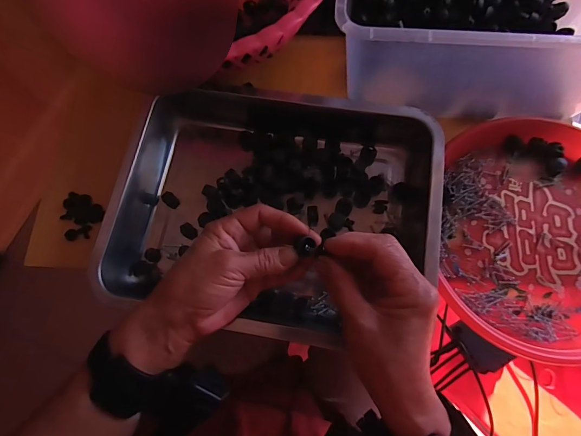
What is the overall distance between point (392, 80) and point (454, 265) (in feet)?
0.70

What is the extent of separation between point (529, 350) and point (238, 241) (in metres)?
0.27

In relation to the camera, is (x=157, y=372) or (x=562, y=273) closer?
(x=157, y=372)

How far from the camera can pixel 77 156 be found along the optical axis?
388mm

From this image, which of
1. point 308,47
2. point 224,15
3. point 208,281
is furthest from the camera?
point 224,15

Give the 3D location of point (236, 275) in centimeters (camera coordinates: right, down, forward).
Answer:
(-4.0, 4.2, 25.4)

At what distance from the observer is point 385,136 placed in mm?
389

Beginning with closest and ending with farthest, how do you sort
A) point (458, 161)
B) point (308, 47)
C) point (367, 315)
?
point (367, 315) → point (458, 161) → point (308, 47)

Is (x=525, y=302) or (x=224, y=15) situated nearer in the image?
(x=525, y=302)

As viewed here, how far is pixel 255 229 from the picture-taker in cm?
28.2

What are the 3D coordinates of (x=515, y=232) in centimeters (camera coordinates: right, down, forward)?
(22.9, 1.5, 35.0)

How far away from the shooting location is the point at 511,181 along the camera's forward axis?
367 mm

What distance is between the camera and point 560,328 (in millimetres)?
325

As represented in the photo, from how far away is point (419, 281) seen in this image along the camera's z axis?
0.728 feet

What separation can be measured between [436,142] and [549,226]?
151mm

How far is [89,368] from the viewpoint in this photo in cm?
24.4

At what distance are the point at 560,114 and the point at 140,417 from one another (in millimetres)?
499

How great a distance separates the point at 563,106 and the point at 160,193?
0.45 meters

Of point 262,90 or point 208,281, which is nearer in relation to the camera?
point 208,281

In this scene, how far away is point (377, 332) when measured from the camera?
0.22 meters

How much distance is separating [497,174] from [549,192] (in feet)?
0.18

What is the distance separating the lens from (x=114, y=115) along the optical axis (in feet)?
1.41

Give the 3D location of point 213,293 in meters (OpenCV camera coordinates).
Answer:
(-0.055, 0.054, 0.248)
